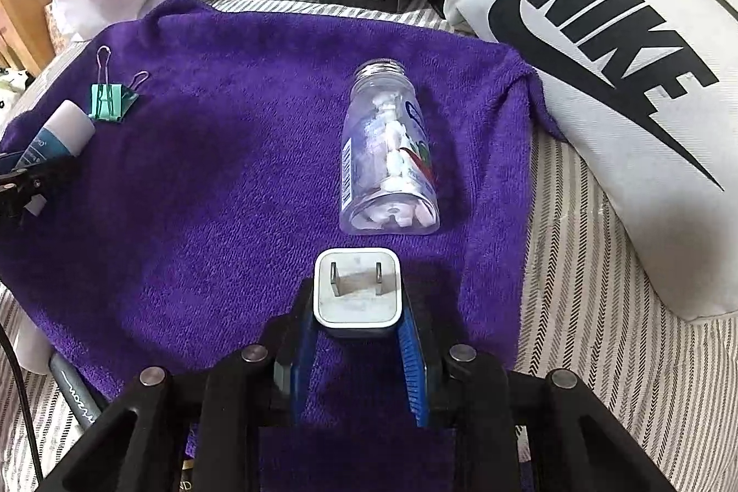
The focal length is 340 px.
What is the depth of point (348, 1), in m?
0.24
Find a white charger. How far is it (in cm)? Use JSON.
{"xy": [358, 299], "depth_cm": 10.3}
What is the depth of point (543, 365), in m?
0.11
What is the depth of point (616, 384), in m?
0.10
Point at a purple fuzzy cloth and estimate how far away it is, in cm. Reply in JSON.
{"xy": [191, 224], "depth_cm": 14.6}
